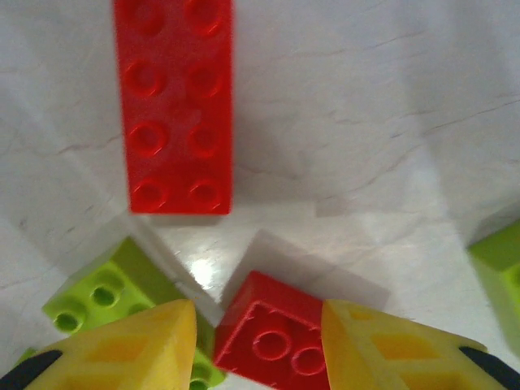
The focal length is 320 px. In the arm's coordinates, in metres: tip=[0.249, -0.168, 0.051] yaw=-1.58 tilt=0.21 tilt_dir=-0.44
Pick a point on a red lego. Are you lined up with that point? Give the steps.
Red lego: at (174, 42)
Spot straight below the gripper: (252, 281)
Offset right in the image ≈ -0.021 m
Offset up in the image ≈ 0.076 m
Image right, in the arm's axes = (cos(yaw), sin(yaw)) = (cos(-1.58), sin(-1.58)) = (-0.009, -1.000)
Image up, in the arm's axes = (-sin(yaw), cos(yaw)) = (1.000, -0.009)
Move = offset right · image right + offset up · image up = -0.021 · (-0.009, -1.000) + 0.076 · (1.000, -0.009) = (0.076, 0.020) m
Target = tip + move = (0.249, -0.168) + (0.076, 0.020) = (0.325, -0.148) m
Distance to move = √(0.076² + 0.020²) = 0.079 m
Lined up (within 0.02 m)? 0.079 ≥ 0.02, so no
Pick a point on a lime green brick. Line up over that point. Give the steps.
Lime green brick: at (122, 284)
Spot straight below the gripper: (252, 281)
Offset right in the image ≈ -0.043 m
Offset up in the image ≈ 0.003 m
Image right, in the arm's axes = (cos(yaw), sin(yaw)) = (cos(-1.58), sin(-1.58)) = (-0.009, -1.000)
Image up, in the arm's axes = (-sin(yaw), cos(yaw)) = (1.000, -0.009)
Move = offset right · image right + offset up · image up = -0.043 · (-0.009, -1.000) + 0.003 · (1.000, -0.009) = (0.003, 0.043) m
Target = tip + move = (0.249, -0.168) + (0.003, 0.043) = (0.252, -0.125) m
Distance to move = √(0.003² + 0.043²) = 0.043 m
Already lined up (within 0.02 m)? 0.043 ≥ 0.02, so no
